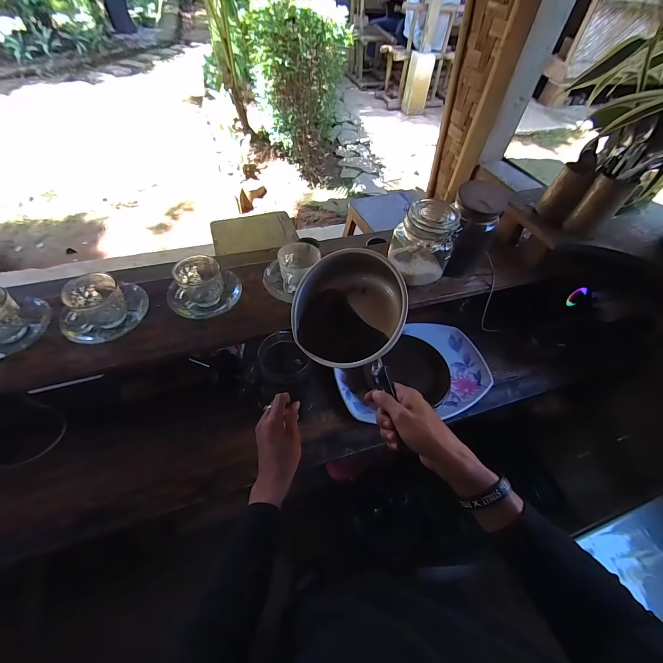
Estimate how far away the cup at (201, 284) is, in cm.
59.3
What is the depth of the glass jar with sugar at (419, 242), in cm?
63.1
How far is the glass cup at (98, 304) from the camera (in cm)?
54.3
